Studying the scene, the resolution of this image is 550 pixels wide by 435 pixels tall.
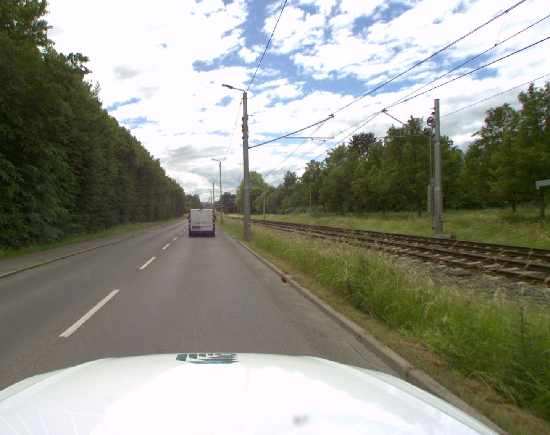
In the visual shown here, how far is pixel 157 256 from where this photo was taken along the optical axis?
1338 cm

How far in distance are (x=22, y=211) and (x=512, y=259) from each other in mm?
20166

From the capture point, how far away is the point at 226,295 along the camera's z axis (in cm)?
697

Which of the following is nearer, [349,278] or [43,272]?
[349,278]

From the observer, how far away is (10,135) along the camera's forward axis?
14416 mm

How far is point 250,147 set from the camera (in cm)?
2186

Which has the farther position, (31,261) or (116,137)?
(116,137)

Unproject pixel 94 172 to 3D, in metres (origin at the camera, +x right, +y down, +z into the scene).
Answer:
(-12.58, -3.06, 23.69)

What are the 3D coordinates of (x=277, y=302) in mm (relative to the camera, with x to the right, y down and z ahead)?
(-12, 1467, 6618)

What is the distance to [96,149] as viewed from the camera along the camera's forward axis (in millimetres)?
26521

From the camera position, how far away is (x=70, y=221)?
23.1 meters

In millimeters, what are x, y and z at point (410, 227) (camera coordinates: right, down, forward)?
(9370, 664, 29361)

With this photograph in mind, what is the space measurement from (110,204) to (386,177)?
2895cm

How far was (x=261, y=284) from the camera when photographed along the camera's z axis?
27.2 feet

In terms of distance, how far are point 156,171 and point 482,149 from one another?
143 feet

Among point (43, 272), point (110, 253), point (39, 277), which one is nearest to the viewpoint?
point (39, 277)

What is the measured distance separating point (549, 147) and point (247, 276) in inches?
1041

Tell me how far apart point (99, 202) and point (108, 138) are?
5.78 metres

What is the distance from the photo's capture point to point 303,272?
31.0 ft

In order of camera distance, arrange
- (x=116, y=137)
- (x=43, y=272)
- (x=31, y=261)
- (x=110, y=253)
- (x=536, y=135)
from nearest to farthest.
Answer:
1. (x=43, y=272)
2. (x=31, y=261)
3. (x=110, y=253)
4. (x=536, y=135)
5. (x=116, y=137)

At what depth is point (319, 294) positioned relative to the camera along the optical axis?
22.4 ft

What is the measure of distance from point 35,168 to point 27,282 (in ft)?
32.0
